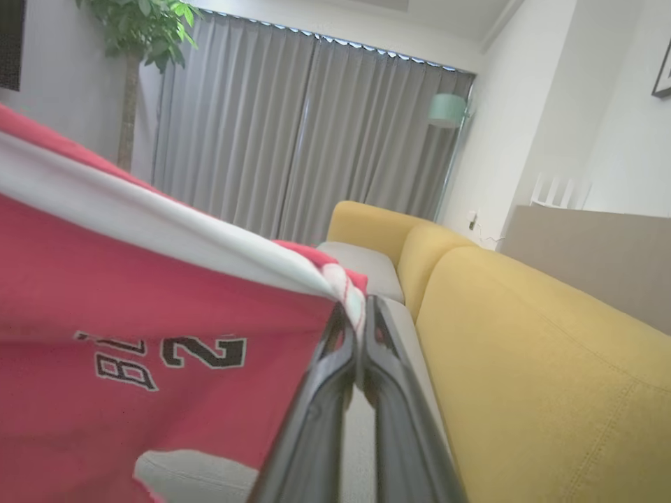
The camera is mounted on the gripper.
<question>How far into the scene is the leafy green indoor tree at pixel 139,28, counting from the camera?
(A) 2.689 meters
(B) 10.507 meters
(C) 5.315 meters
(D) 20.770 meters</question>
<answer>(A)</answer>
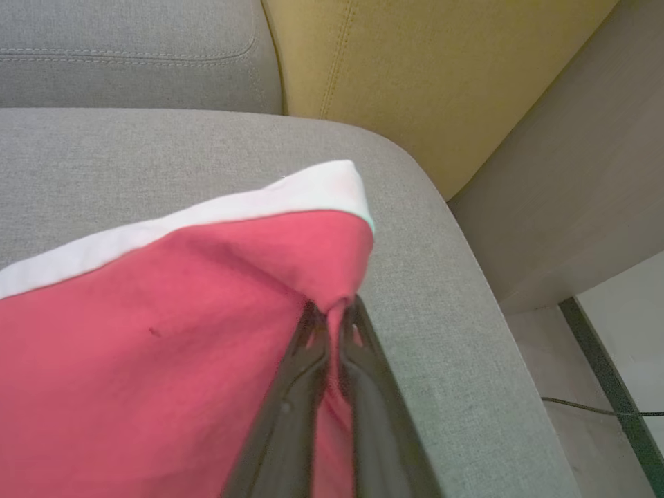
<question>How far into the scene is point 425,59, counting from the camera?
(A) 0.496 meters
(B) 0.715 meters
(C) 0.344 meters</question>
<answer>(C)</answer>
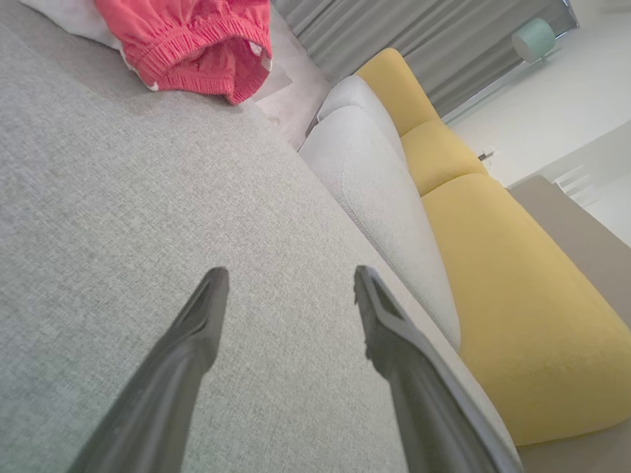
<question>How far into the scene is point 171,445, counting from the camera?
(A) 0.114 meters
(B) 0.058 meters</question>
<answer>(B)</answer>
